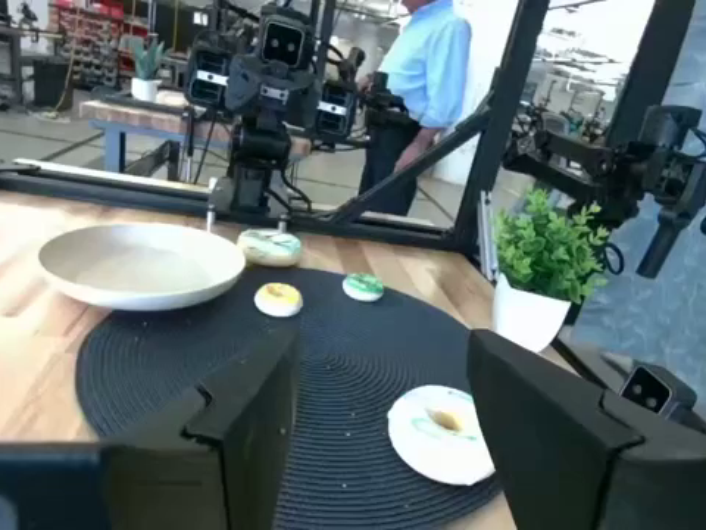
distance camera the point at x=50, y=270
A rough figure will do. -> 48 centimetres
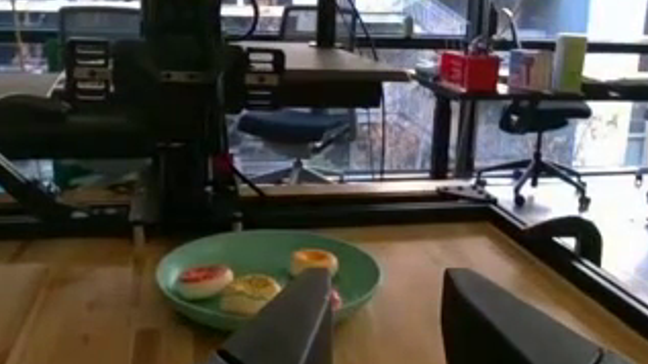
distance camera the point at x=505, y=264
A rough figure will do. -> 67 centimetres
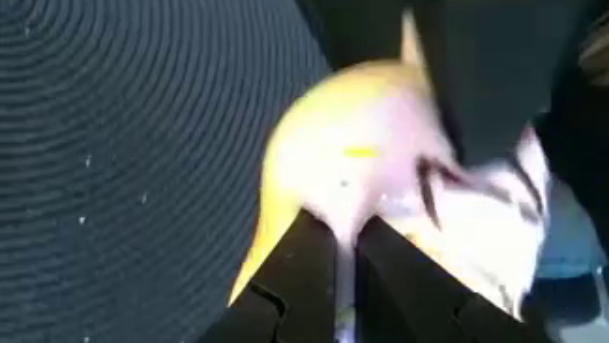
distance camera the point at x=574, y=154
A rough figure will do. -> 78 centimetres
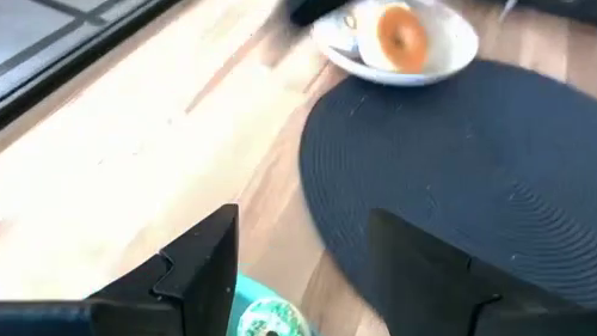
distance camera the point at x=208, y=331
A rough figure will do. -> 7 centimetres
